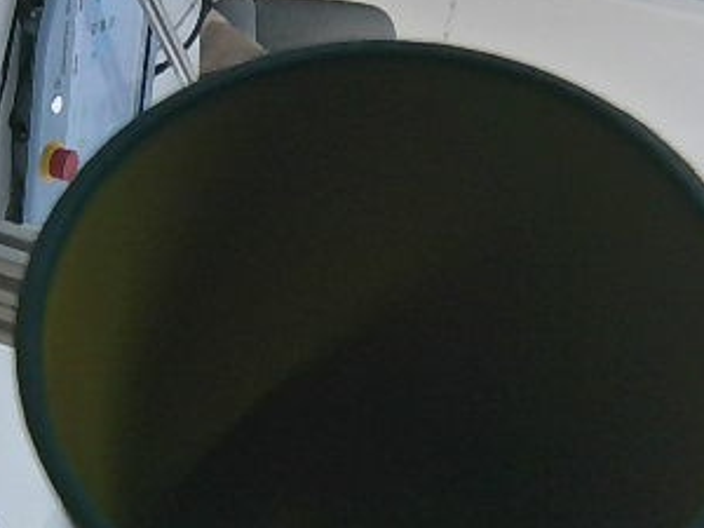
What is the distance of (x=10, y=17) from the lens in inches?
33.71

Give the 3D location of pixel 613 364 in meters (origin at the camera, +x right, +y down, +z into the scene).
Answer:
(0.032, 0.012, 0.135)

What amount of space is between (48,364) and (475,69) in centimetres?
5.8

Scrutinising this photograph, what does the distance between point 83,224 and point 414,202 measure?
0.046m

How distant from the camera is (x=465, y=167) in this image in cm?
13.6

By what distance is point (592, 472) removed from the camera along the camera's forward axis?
0.143 m

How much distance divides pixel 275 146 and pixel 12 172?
33.12 inches

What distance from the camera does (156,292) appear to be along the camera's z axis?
13.2cm

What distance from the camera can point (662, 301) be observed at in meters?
0.125

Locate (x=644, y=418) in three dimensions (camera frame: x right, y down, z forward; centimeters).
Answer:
(3.5, 1.8, 13.1)

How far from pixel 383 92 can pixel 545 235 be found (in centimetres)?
2.7

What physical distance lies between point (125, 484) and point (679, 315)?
7.3 cm

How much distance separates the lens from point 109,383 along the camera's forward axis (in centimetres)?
12.9

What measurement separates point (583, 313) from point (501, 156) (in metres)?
0.022

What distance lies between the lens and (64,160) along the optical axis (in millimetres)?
904

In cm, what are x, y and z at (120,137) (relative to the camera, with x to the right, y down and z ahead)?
(-2.5, -1.3, 11.5)

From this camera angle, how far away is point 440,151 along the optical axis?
0.136 meters

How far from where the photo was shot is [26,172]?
2.974ft
